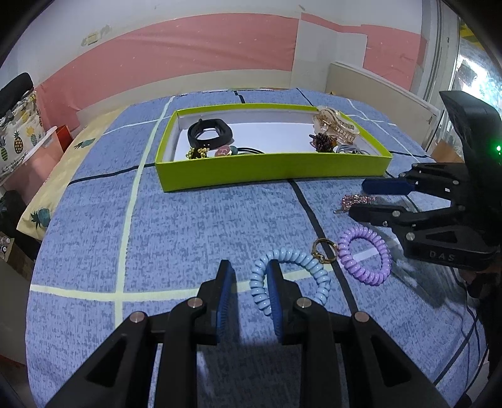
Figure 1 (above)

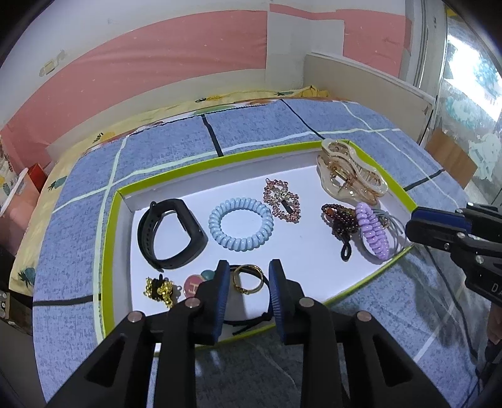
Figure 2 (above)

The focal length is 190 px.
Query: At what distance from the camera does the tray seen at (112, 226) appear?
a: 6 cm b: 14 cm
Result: b: 14 cm
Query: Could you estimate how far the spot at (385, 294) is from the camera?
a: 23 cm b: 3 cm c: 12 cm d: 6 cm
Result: c: 12 cm
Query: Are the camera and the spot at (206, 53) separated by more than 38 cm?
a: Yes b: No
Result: a: Yes
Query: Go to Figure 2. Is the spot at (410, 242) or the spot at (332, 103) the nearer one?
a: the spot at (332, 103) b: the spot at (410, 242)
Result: b: the spot at (410, 242)
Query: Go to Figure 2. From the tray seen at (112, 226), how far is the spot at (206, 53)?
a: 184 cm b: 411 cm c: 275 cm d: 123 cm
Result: d: 123 cm
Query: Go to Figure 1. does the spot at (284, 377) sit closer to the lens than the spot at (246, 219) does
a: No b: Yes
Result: b: Yes
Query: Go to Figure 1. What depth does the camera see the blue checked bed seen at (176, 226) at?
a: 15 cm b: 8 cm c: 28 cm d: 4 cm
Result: a: 15 cm
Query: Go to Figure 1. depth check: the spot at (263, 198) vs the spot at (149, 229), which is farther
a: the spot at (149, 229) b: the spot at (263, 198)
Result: b: the spot at (263, 198)
